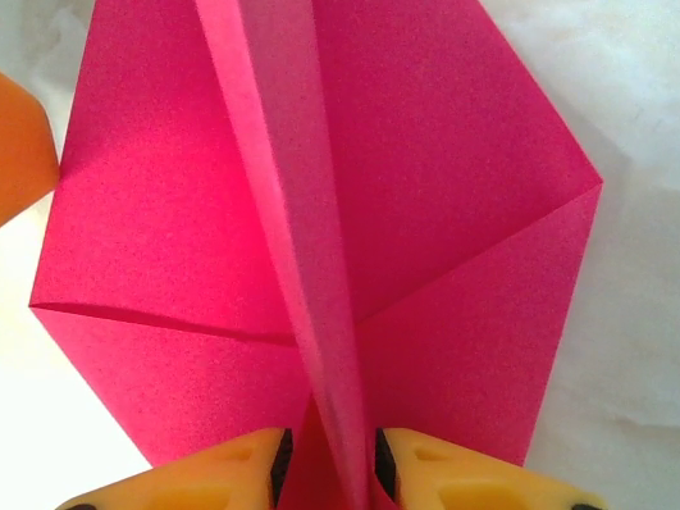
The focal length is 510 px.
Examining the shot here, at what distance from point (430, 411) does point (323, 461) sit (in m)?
0.02

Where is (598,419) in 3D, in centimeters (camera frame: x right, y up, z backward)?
(4.6, -2.9, -8.9)

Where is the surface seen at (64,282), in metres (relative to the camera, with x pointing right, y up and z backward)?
(-0.059, -0.006, -0.107)

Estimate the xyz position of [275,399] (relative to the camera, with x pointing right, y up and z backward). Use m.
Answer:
(-0.013, -0.029, -0.102)

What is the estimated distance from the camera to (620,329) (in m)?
0.09

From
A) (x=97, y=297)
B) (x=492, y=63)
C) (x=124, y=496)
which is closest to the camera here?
(x=124, y=496)

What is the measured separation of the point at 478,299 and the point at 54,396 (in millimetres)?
110

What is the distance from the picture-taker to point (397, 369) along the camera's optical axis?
96mm

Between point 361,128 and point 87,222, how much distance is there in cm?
6.0

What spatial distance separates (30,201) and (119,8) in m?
0.05

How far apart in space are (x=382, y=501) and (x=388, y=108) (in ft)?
0.23

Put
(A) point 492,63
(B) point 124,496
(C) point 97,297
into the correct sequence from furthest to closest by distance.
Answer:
1. (C) point 97,297
2. (A) point 492,63
3. (B) point 124,496

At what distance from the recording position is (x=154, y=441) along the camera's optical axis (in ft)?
0.37

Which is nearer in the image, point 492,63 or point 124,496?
point 124,496

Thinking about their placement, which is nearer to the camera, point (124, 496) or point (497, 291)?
point (124, 496)

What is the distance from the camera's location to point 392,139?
9.1 cm

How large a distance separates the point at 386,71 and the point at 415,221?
0.03 meters

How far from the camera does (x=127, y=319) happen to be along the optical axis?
106mm

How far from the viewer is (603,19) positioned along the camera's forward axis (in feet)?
0.27

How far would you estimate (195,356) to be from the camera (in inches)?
4.11

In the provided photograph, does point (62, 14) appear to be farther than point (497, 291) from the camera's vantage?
Yes

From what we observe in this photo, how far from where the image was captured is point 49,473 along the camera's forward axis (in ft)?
0.43

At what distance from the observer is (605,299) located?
0.283ft
